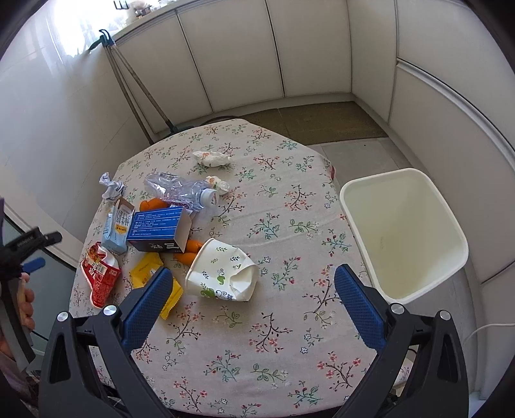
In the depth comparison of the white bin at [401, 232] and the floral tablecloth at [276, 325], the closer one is the floral tablecloth.
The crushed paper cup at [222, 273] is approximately 9 cm in width.
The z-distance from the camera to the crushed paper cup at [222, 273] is 25 cm.
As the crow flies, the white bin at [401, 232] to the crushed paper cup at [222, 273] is 44 cm.
